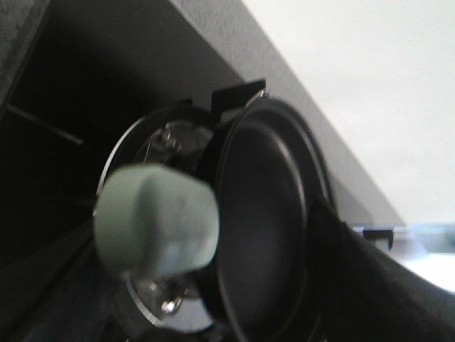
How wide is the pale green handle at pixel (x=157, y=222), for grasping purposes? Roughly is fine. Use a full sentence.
A grasp on the pale green handle at pixel (x=157, y=222) requires a jaw opening of about 1 in.
